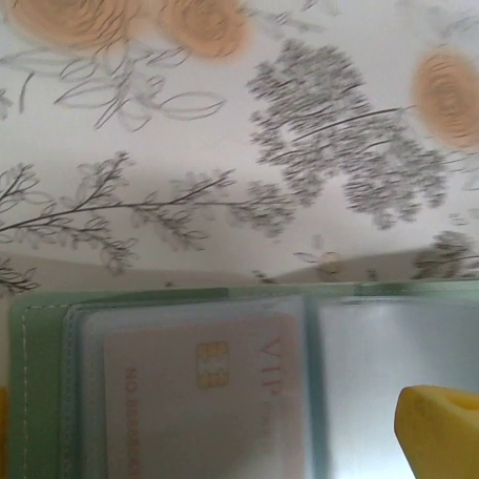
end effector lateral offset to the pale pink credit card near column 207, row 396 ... Left 4mm.
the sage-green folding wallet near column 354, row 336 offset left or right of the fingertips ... Right 42mm.
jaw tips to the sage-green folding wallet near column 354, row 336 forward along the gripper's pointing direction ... 36mm.
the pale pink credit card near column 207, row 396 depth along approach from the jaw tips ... 11mm.
